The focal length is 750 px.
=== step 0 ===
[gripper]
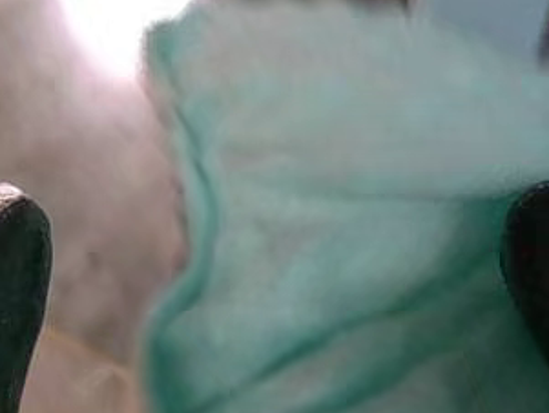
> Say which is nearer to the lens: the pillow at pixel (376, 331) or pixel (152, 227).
The pillow at pixel (376, 331)
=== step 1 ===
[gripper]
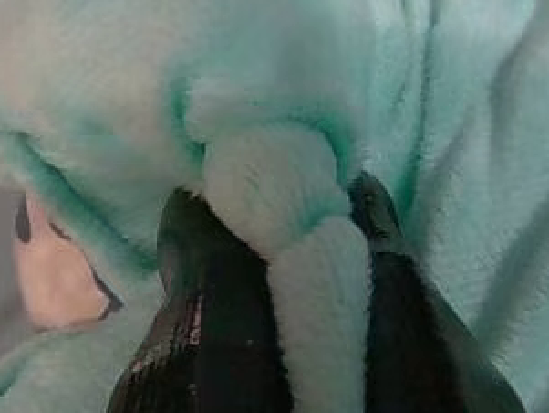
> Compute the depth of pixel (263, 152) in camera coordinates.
7.8 centimeters
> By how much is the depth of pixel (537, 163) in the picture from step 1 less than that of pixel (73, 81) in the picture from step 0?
81.6 centimeters
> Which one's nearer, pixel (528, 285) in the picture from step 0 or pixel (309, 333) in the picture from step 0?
Pixel (528, 285) in the picture from step 0
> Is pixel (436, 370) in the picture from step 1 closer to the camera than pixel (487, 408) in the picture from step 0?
Yes
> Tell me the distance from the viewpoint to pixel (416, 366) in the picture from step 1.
6.4 centimeters
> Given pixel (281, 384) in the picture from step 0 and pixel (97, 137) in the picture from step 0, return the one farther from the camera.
Pixel (97, 137) in the picture from step 0
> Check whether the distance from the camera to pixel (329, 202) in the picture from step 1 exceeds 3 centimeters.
Yes
